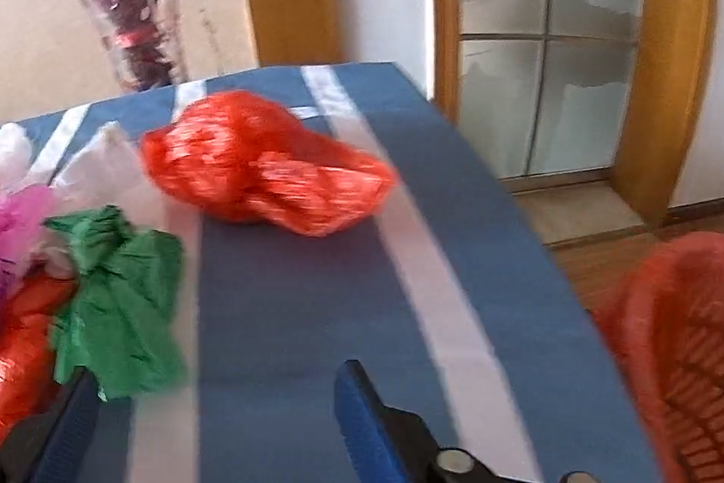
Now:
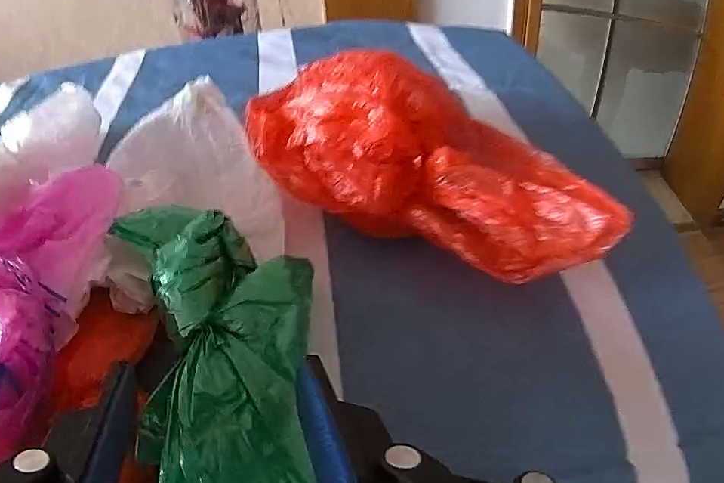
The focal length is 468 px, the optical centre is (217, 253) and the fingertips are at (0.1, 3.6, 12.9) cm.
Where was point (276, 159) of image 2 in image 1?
[158, 173]
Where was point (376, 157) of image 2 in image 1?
[221, 163]
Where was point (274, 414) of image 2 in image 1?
[138, 320]
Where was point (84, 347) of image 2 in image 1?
[26, 295]
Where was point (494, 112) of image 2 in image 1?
[354, 128]
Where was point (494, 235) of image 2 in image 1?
[303, 206]
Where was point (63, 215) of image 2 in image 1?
[14, 217]
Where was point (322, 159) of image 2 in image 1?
[187, 168]
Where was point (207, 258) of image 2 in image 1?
[101, 230]
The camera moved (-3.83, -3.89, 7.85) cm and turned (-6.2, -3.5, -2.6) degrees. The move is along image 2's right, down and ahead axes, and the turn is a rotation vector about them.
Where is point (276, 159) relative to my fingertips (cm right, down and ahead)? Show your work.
Same point in image 1: (158, 173)
Lens distortion: small
With the camera's turn undone = (158, 173) rotated by (6.2, 3.5, 2.6) degrees = (191, 118)
Shift in x = 191 - 276 = -85 px
Pixels from centre = 191 - 217 = -26 px
Depth = (focal length × move right - pixels from centre × move ahead) / shift = (468 × (-3.83) - (-26) × 7.85) / (-85) = (-1792.44 - (-204.1)) / (-85) = -1588.34 / (-85) = 18.7 cm
Right of the camera = (x - centre x) × depth / focal length = (276 - 217) × 18.7 / 468 = 2.4 cm
Down from the camera = (y - centre y) × depth / focal length = (159 - 253) × 18.7 / 468 = -3.8 cm
Offset = (right, down, depth) - fingertips = (2.4, -3.8, 18.7) - (0.1, 3.6, 12.9) = (2.3, -7.4, 5.8) cm
Would the fingertips close on that exact spot? no
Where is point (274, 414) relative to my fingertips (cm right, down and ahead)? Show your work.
Same point in image 1: (138, 320)
Lens distortion: small
With the camera's turn undone = (138, 320) rotated by (6.2, 3.5, 2.6) degrees = (166, 266)
Shift in y = 266 - 414 = -148 px
Pixels from centre = 266 - 253 = 13 px
Depth = (focal length × move down - pixels from centre × move ahead) / shift = (468 × (-3.89) - 13 × 7.85) / (-148) = (-1820.52 - 102.05) / (-148) = -1922.57 / (-148) = 13.0 cm
Right of the camera ≈ 1.7 cm
Down from the camera ≈ 4.7 cm
Offset = (right, down, depth) - fingertips = (1.7, 4.7, 13.0) - (0.1, 3.6, 12.9) = (1.6, 1.1, 0.1) cm
Would the fingertips close on that exact spot? maybe
